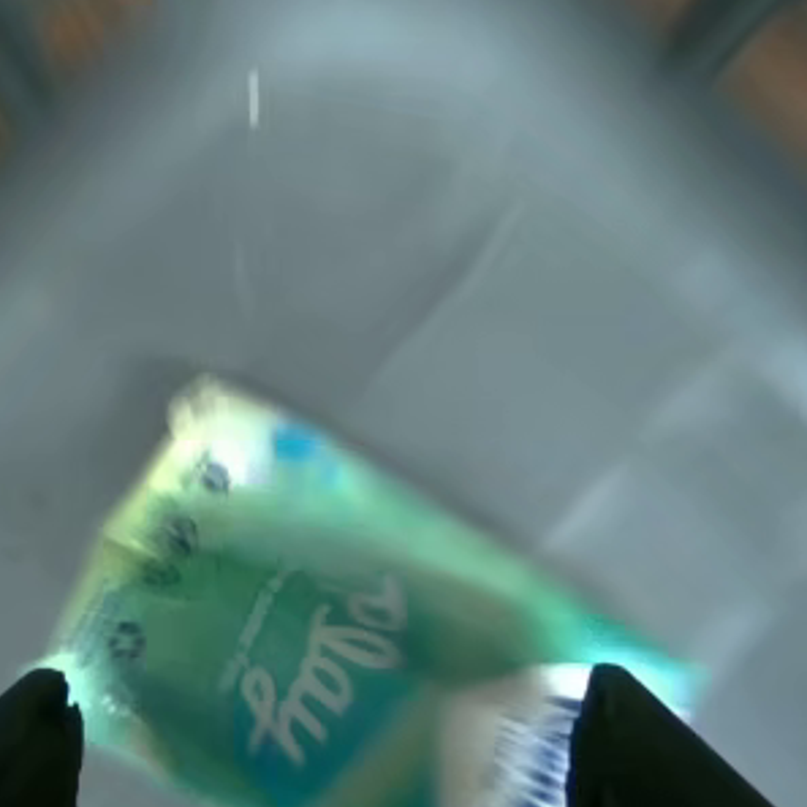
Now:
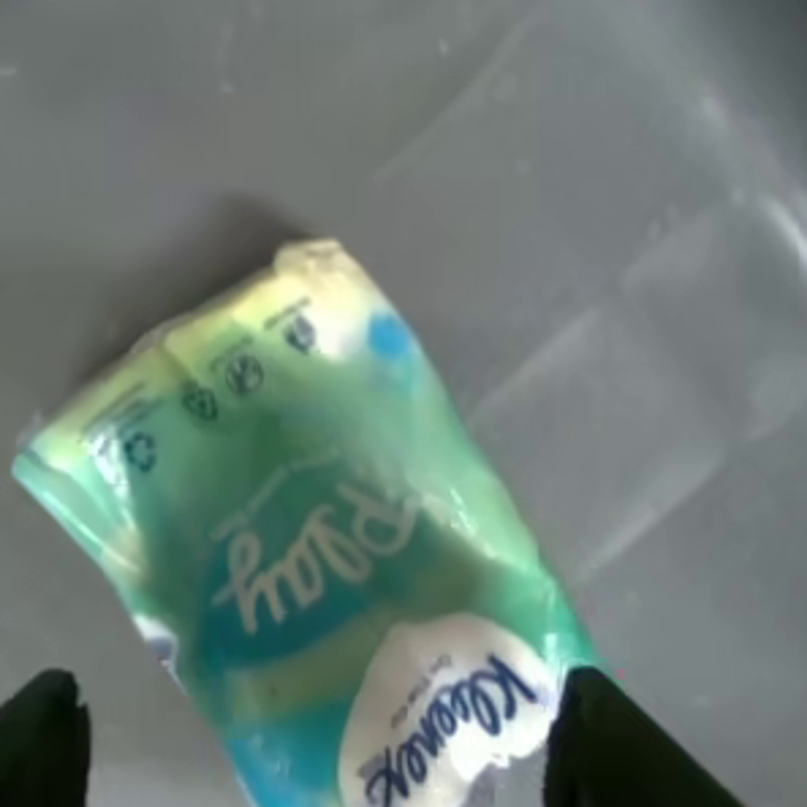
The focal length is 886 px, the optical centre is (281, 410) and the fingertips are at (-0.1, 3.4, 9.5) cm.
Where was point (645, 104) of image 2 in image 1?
[642, 274]
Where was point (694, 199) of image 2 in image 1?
[703, 352]
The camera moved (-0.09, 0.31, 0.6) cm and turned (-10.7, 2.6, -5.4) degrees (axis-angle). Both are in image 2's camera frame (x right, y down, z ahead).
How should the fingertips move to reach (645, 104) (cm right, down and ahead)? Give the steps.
Match in image 1: (642, 274)
Lens distortion: small
Corrected for the turn = (642, 274) rotated by (10.7, -2.6, 5.4) degrees = (630, 136)
Shift in y = 136 - 104 = 32 px
Pixels from centre = 136 - 410 = -274 px
Depth = (focal length * move down - pixels from centre * move ahead) / shift = (886 * 0.31 - (-274) * 0.6) / 32 = (274.66 - (-164.4)) / 32 = 439.06 / 32 = 13.7 cm
Right of the camera = (x - centre x) * depth / focal length = (645 - 281) * 13.7 / 886 = 5.6 cm
Down from the camera = (y - centre y) * depth / focal length = (104 - 410) * 13.7 / 886 = -4.7 cm
Offset = (right, down, depth) - fingertips = (5.6, -4.7, 13.7) - (-0.1, 3.4, 9.5) = (5.7, -8.1, 4.2) cm
Is that point where the fingertips would close? no
